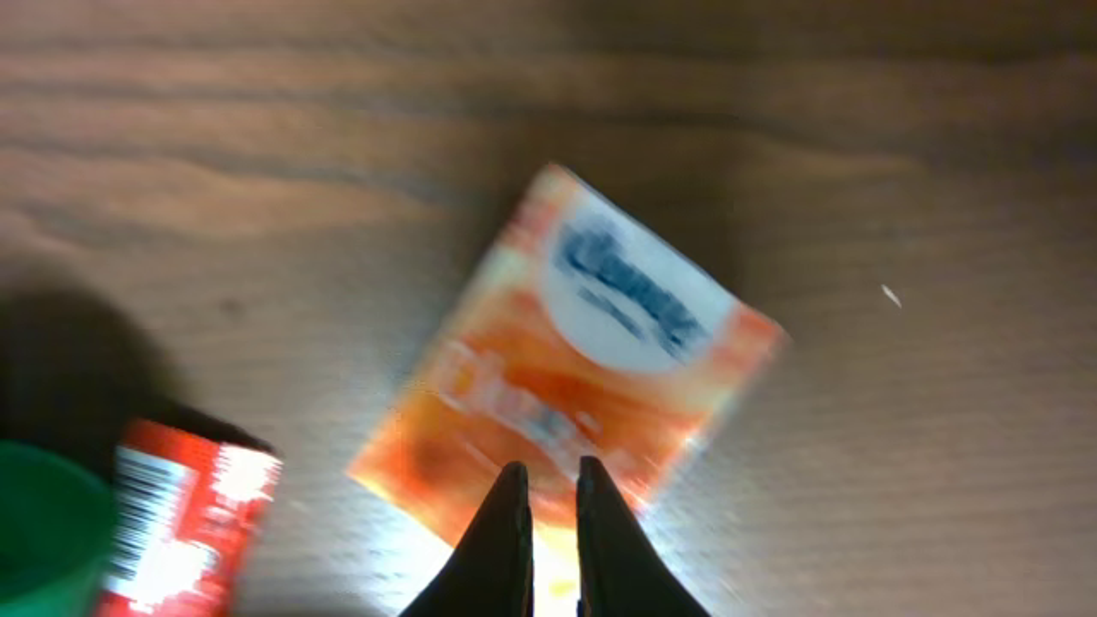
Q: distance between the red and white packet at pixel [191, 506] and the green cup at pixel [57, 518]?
As the crow flies, the red and white packet at pixel [191, 506] to the green cup at pixel [57, 518] is 2.5 centimeters.
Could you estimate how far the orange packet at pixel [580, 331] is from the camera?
From where the picture was taken, the orange packet at pixel [580, 331] is about 10.0 centimeters away.
